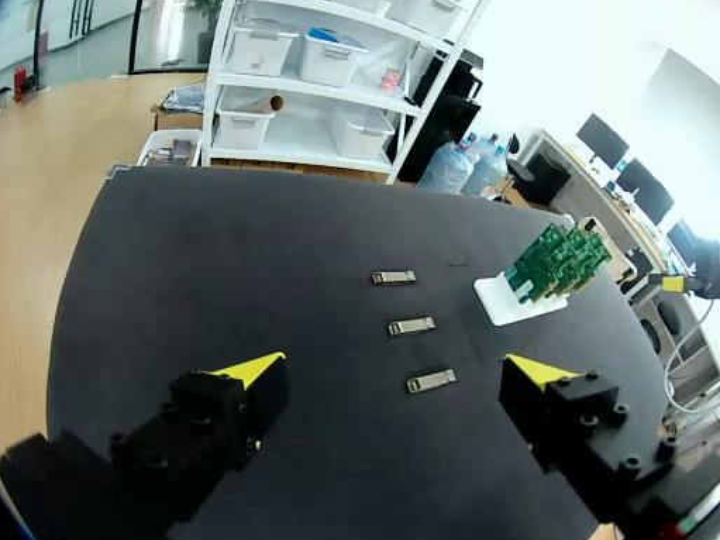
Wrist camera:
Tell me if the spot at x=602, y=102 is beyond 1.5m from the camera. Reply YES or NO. YES.
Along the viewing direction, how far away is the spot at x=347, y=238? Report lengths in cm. 40.0cm or so.
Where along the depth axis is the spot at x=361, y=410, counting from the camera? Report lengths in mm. About 262mm.
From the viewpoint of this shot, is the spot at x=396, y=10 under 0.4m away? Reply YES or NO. NO.
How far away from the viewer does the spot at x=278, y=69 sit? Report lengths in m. The camera is 1.085m from the spot at x=278, y=69.
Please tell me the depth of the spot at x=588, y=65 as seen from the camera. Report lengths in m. Close to 1.661m.
